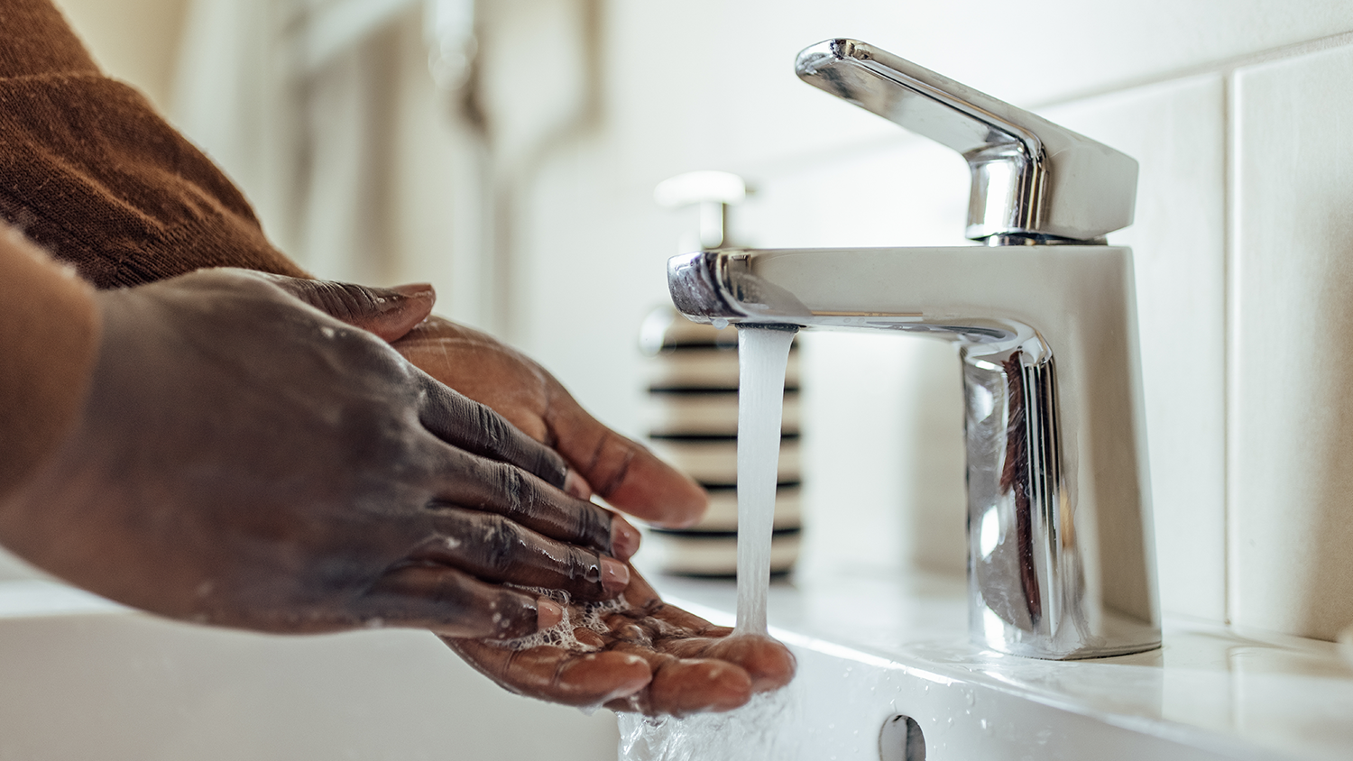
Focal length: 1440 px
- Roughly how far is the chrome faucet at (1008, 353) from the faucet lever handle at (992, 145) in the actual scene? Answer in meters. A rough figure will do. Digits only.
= 0.06
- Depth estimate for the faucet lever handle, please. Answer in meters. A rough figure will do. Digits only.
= 0.38
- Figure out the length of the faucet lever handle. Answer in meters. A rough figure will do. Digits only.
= 0.10
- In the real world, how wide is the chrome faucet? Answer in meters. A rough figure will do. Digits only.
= 0.12
